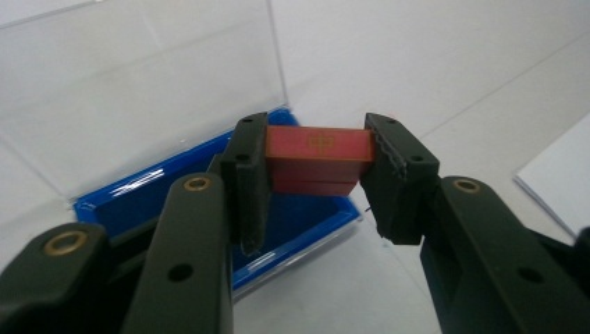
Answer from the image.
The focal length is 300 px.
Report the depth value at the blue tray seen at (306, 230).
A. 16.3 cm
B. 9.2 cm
A. 16.3 cm
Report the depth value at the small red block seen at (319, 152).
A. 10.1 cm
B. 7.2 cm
A. 10.1 cm
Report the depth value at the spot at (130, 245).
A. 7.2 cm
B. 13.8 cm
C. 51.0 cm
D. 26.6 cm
A. 7.2 cm
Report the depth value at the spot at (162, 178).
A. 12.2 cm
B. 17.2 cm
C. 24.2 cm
B. 17.2 cm
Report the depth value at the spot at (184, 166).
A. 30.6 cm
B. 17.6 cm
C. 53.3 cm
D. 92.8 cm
B. 17.6 cm
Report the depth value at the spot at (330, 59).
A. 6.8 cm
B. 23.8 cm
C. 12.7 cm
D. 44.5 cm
B. 23.8 cm
